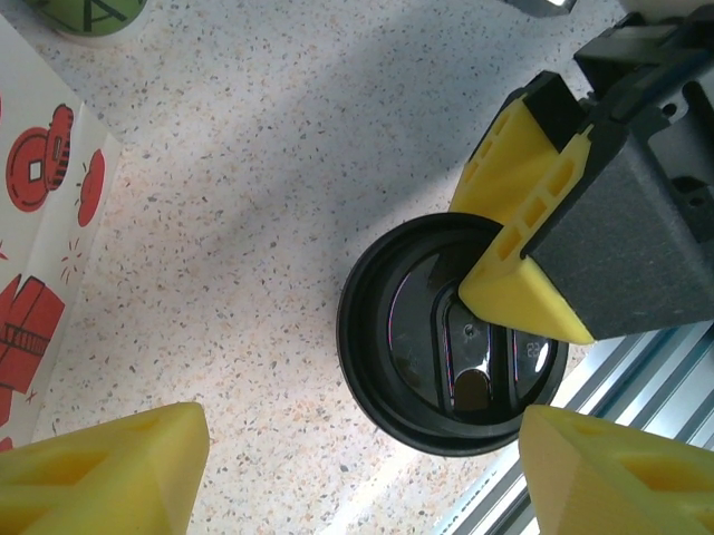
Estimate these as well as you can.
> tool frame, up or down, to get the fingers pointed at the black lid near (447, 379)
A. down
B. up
A. down
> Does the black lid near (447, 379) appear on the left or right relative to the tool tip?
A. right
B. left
A. right
